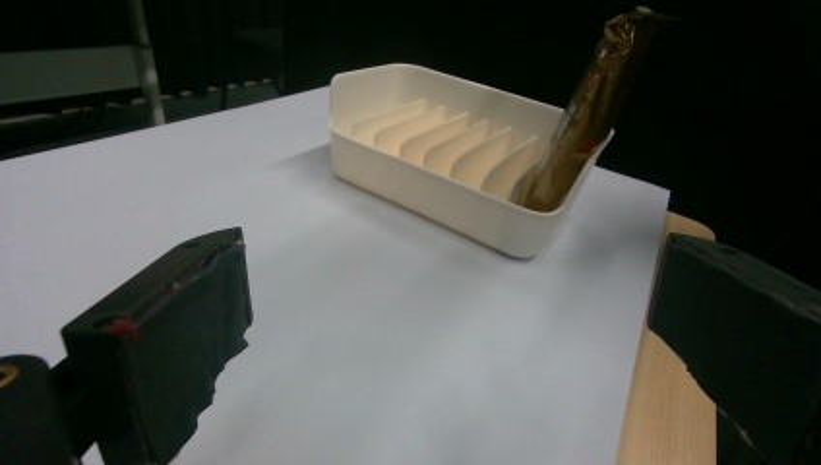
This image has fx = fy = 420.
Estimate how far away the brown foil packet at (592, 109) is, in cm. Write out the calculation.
Physical size ≈ 3.3 cm
Edge pixels: (572, 98), (614, 122)
Apparent size = √((614 - 572)² + (122 - 98)²) = 48 px
Distance = focal length × physical size / apparent size = 420 × 3.3 / 48 = 28.9 cm
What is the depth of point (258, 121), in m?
0.504
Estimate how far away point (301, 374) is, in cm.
22.3
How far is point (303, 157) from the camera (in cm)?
43.6
